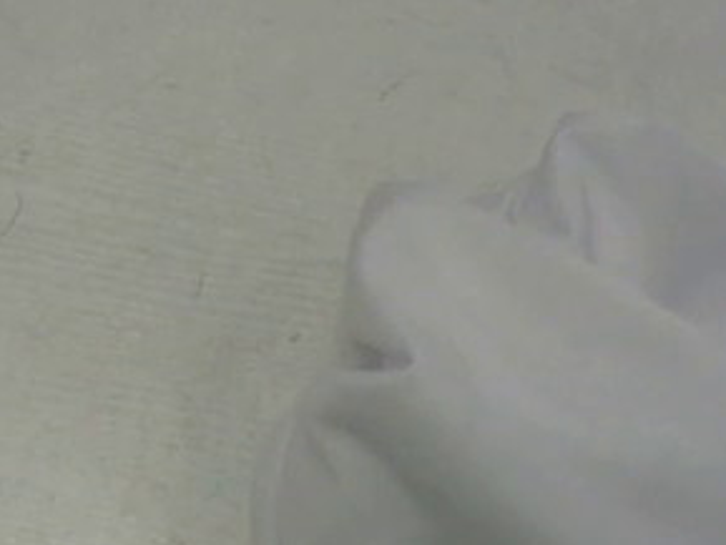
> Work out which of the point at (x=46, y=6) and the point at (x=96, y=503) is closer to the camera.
Between the point at (x=46, y=6) and the point at (x=96, y=503), the lens is nearest to the point at (x=96, y=503).
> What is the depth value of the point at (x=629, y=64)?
The camera is separated from the point at (x=629, y=64) by 36.3 centimetres.
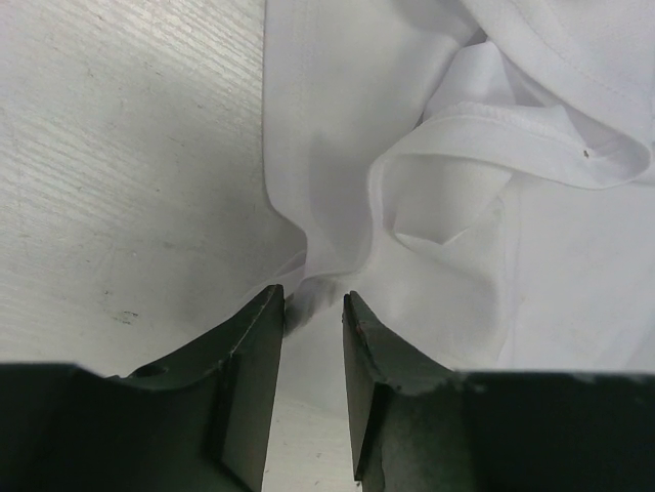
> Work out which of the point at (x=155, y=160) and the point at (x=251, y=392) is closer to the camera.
Between the point at (x=155, y=160) and the point at (x=251, y=392), the lens is nearest to the point at (x=251, y=392).
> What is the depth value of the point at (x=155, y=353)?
The camera is separated from the point at (x=155, y=353) by 17.0 centimetres.
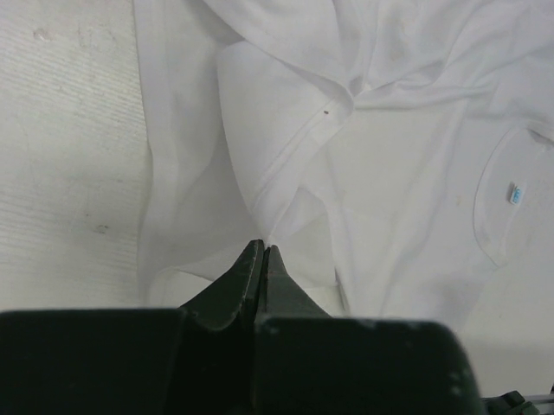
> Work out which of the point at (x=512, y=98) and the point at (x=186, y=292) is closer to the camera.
Between the point at (x=512, y=98) and the point at (x=186, y=292), the lens is nearest to the point at (x=186, y=292).
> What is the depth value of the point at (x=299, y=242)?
The camera is separated from the point at (x=299, y=242) by 29.5 centimetres.
